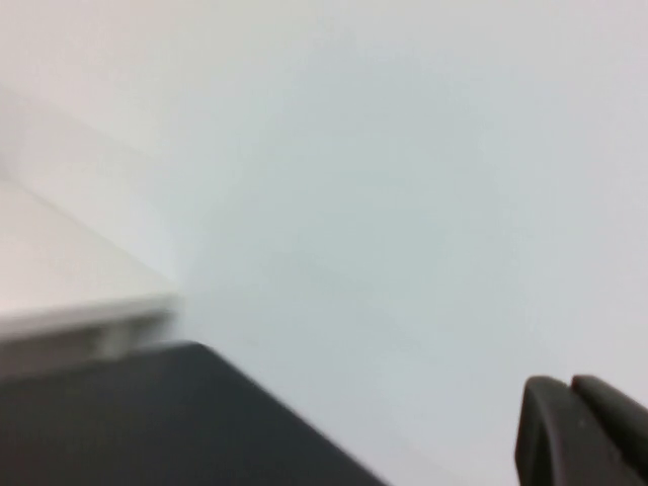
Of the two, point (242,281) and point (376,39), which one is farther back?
point (242,281)
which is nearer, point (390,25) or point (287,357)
point (390,25)
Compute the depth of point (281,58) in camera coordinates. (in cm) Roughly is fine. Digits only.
75
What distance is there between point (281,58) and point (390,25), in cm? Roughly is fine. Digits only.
15
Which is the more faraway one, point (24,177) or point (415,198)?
point (24,177)
